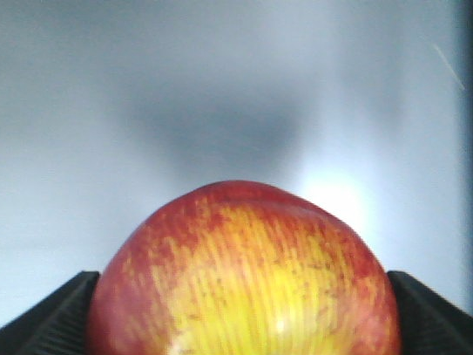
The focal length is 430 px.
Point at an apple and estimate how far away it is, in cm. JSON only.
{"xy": [244, 305], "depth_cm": 8.3}
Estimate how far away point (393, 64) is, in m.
0.203
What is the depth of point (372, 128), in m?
0.209
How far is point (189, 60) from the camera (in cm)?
20.1
